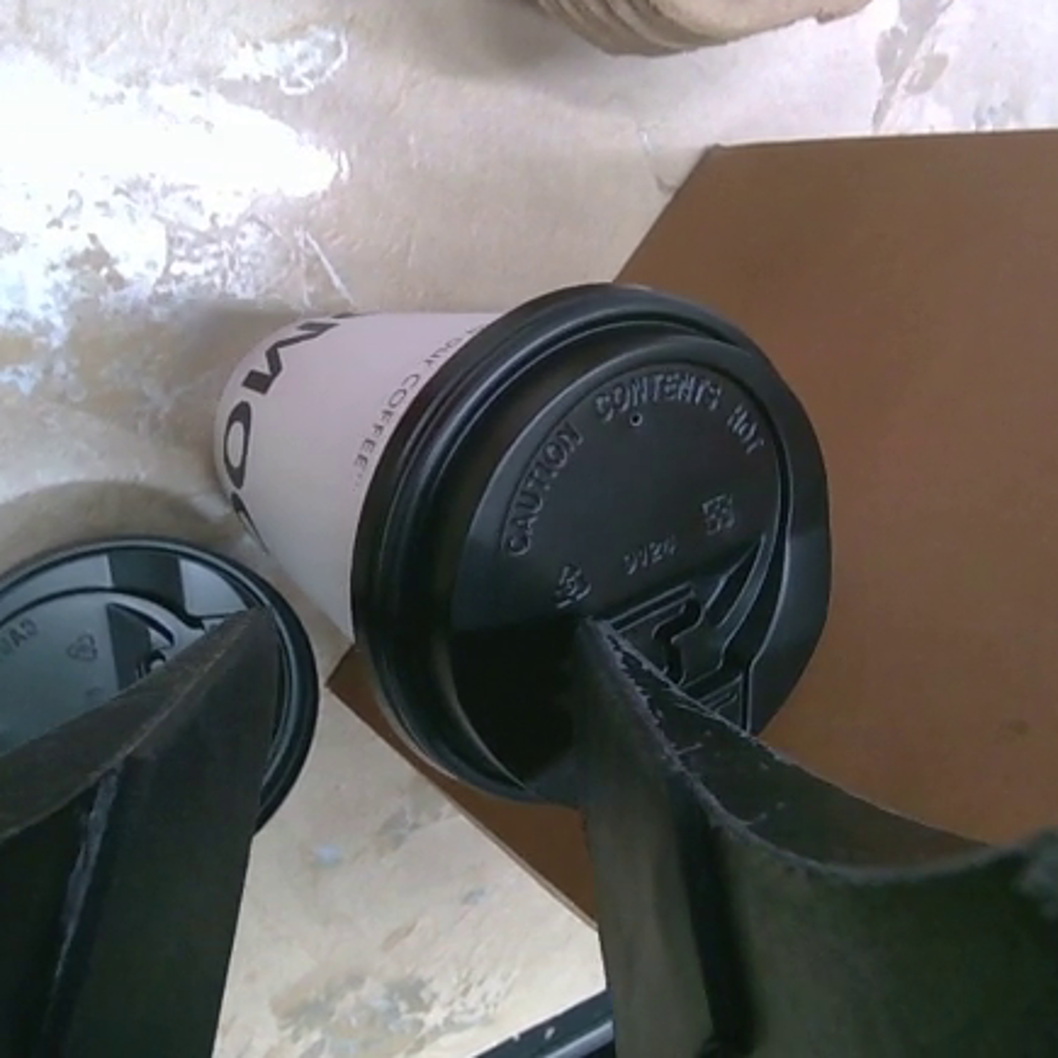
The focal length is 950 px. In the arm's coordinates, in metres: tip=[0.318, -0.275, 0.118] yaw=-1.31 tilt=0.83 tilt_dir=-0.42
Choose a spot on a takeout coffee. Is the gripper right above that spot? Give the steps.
Takeout coffee: at (584, 529)
Going straight down, the gripper lands at: (420, 638)
Gap right in the image ~ 0.019 m
Gap up in the image ~ 0.019 m
Image right, in the arm's axes = (cos(yaw), sin(yaw)) = (cos(-1.31), sin(-1.31)) = (0.258, -0.966)
Image up, in the arm's axes = (-sin(yaw), cos(yaw)) = (0.966, 0.258)
Move = gap right * image right + gap up * image up = 0.019 * (0.258, -0.966) + 0.019 * (0.966, 0.258) = (0.023, -0.013) m
New position = tip + move = (0.318, -0.275) + (0.023, -0.013) = (0.341, -0.288) m
Distance to move = sqrt(0.023**2 + (-0.013)**2) = 0.026 m
Lined up (within 0.02 m)? 0.026 >= 0.02, so no
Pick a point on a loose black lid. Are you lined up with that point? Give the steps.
Loose black lid: at (81, 679)
Going straight down, the gripper lands at: (420, 638)
Gap right in the image ~ -0.030 m
Gap up in the image ~ -0.038 m
Image right, in the arm's axes = (cos(yaw), sin(yaw)) = (cos(-1.31), sin(-1.31)) = (0.258, -0.966)
Image up, in the arm's axes = (-sin(yaw), cos(yaw)) = (0.966, 0.258)
Move = gap right * image right + gap up * image up = -0.030 * (0.258, -0.966) + (-0.038) * (0.966, 0.258) = (-0.044, 0.019) m
New position = tip + move = (0.318, -0.275) + (-0.044, 0.019) = (0.274, -0.256) m
Distance to move = sqrt((-0.044)**2 + 0.019**2) = 0.048 m
Lined up (within 0.02 m)? 0.048 >= 0.02, so no
